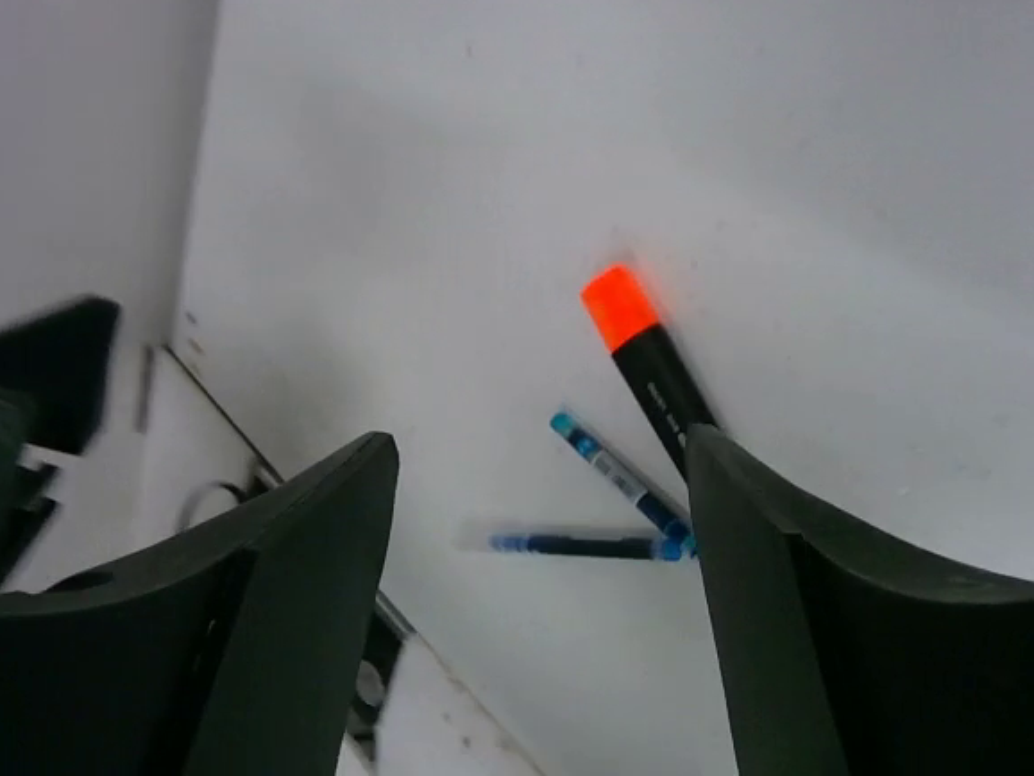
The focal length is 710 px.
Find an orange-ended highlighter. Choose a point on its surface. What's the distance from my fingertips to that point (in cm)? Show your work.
Where the fingertips would meet: at (540, 443), depth ≈ 14.9 cm
Orange-ended highlighter: at (643, 351), depth ≈ 29.6 cm
Forward = object depth − fingertip depth = 29.6 − 14.9 = 14.7 cm
Right of the fingertips ≈ 3.8 cm
Down from the fingertips ≈ -2.0 cm
Straight-line distance = √(forward² + right² + down²) = √(14.7² + 3.8² + (-2.0)²) = 15.3 cm
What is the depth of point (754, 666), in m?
0.099
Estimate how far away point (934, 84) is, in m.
0.231
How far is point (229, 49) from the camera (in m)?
0.548
